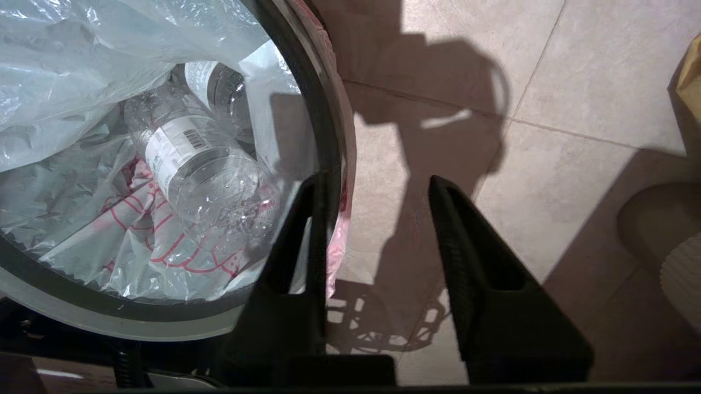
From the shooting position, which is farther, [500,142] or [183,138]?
[500,142]

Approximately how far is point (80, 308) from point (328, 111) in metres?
0.220

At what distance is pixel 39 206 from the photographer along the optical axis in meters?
0.246

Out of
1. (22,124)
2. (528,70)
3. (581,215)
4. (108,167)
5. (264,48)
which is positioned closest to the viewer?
(264,48)

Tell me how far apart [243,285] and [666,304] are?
705 mm

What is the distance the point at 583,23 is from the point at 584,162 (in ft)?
0.583

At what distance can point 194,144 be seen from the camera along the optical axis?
245mm

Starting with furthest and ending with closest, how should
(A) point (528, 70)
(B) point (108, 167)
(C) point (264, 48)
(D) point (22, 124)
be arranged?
(A) point (528, 70) > (B) point (108, 167) > (D) point (22, 124) > (C) point (264, 48)

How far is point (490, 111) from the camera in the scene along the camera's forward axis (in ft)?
1.456

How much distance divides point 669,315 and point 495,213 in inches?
15.28

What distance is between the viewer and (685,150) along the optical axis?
1.494 feet

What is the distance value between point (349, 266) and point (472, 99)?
0.317 metres

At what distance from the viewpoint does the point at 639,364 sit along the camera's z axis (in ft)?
2.171

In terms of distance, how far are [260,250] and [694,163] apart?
0.569m

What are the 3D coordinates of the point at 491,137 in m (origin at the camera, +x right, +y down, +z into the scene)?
(0.186, -0.077, 0.461)

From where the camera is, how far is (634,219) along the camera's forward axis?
0.481 m

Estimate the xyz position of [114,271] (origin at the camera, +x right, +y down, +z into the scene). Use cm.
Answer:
(-17.4, 5.6, 26.1)

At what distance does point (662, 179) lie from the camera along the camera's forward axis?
47.6 cm

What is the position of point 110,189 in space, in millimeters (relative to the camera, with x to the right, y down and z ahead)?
(-180, -5, 267)

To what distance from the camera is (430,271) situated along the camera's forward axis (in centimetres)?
58.1

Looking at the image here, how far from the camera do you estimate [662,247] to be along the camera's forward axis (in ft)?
1.411

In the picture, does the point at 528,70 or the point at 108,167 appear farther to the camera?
the point at 528,70

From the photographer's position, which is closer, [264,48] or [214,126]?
[264,48]
